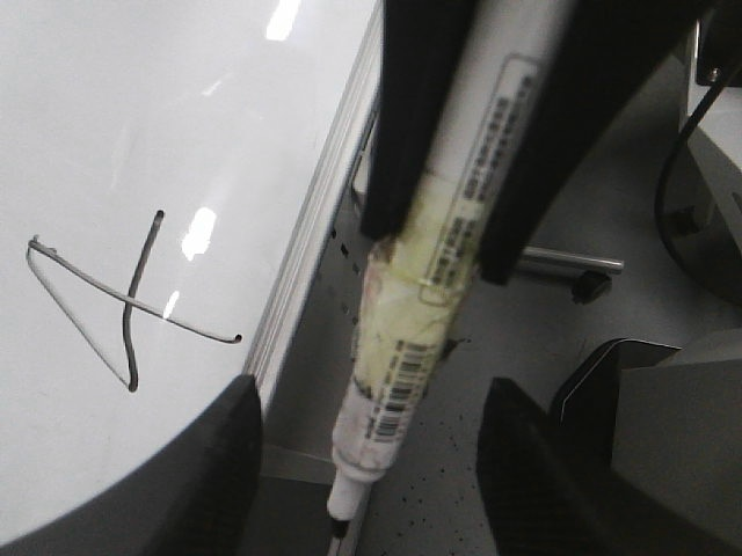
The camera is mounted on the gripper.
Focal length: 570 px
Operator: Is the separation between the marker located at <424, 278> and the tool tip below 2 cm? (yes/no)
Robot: No
